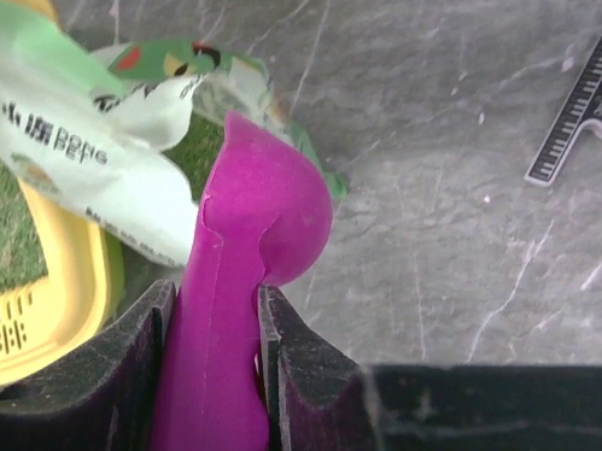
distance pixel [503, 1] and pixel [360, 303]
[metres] 0.279
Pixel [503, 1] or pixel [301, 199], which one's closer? pixel [301, 199]
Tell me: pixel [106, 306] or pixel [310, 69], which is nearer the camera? pixel [106, 306]
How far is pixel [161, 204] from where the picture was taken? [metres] 0.280
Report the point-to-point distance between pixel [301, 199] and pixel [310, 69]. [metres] 0.327
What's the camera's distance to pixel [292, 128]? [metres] 0.433
